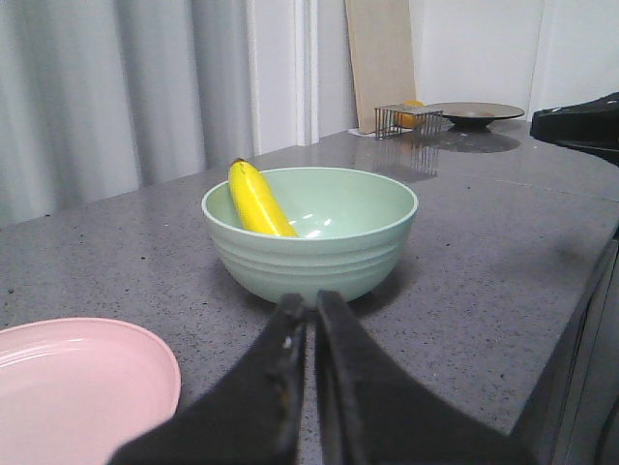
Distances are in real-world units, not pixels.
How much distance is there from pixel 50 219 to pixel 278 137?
490mm

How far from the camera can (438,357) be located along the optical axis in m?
0.378

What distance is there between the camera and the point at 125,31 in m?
0.725

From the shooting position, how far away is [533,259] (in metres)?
0.544

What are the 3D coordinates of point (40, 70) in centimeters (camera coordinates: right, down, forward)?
(-36.3, -19.2, 64.8)

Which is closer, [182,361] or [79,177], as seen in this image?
[182,361]

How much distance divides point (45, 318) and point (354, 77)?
88.1 centimetres

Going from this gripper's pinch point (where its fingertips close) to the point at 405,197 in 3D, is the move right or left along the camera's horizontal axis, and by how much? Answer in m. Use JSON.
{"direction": "right", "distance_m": 0.092}

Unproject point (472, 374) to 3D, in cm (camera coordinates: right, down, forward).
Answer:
(12.2, 12.1, 36.2)

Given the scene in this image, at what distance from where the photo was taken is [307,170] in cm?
53.2

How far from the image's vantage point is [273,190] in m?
0.523

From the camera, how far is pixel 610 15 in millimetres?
1099

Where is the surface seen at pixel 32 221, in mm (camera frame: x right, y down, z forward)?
(-359, 10, 623)

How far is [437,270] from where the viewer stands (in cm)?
51.4

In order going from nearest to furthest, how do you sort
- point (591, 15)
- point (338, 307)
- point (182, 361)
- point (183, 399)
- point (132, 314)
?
point (338, 307) → point (183, 399) → point (182, 361) → point (132, 314) → point (591, 15)

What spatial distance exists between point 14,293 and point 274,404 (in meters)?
0.483

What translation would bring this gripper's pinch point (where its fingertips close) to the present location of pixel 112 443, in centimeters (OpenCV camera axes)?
(-11.9, 10.5, 17.4)

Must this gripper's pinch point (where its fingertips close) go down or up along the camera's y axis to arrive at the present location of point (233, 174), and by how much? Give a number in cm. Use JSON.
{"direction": "up", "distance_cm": 7.2}

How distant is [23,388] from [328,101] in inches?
35.00

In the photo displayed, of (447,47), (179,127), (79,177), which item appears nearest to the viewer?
(79,177)

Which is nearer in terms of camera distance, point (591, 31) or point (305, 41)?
point (305, 41)

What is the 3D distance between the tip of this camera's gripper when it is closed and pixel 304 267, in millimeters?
240

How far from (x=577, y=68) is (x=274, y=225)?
1058 mm

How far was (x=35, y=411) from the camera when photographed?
31.5cm

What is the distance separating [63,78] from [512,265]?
2.074 feet

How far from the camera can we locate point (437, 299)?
1.507 ft
